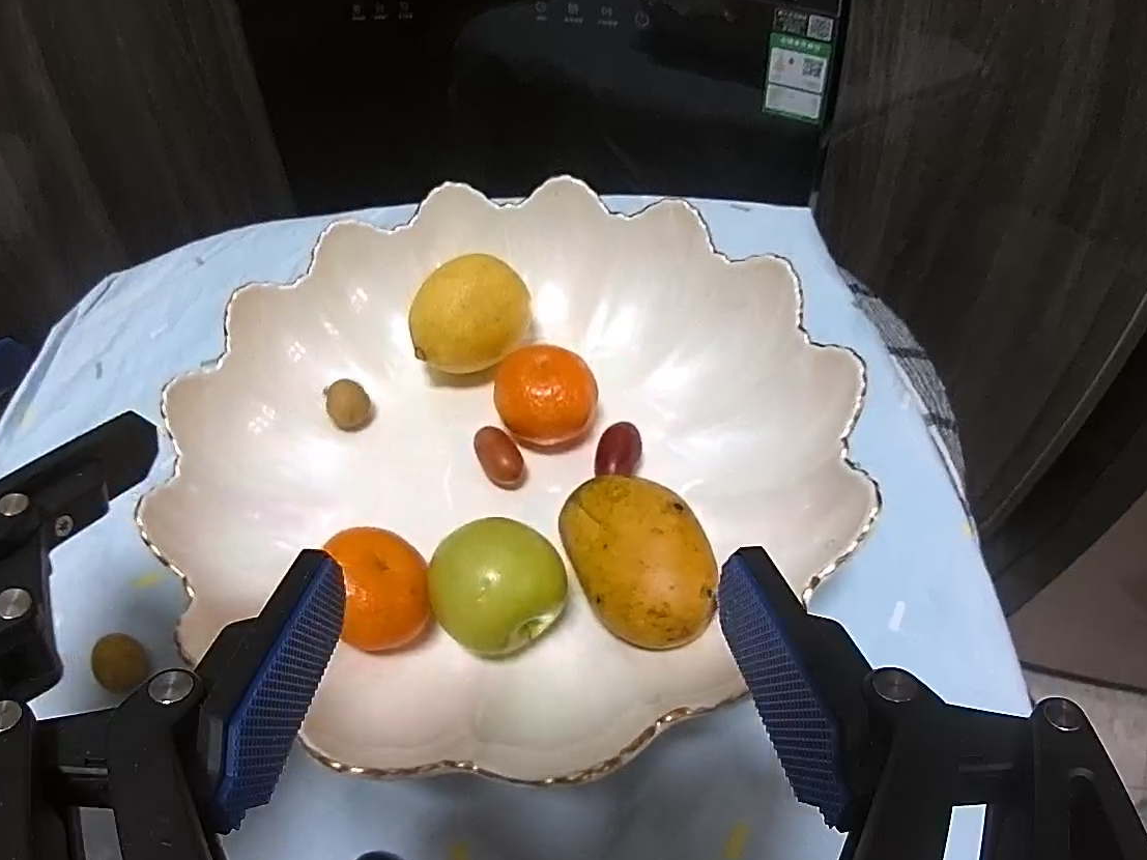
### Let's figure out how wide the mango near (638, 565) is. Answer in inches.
1.8

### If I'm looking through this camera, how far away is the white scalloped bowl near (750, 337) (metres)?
0.269

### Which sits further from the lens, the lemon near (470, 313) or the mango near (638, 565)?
lemon

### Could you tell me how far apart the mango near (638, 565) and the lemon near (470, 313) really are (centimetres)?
13.6

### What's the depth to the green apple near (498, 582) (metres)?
0.202

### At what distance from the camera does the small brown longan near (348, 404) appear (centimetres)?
29.1

